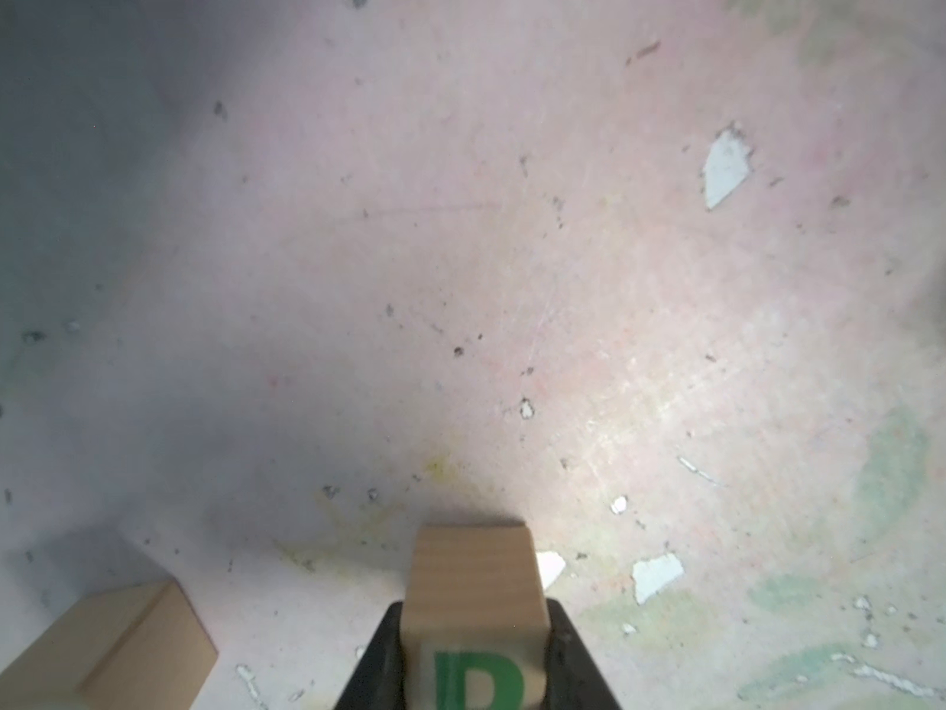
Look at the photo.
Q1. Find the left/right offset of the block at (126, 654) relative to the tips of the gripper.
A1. left: 76 mm

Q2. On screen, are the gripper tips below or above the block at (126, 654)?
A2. above

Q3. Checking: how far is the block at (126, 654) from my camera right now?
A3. approximately 87 mm

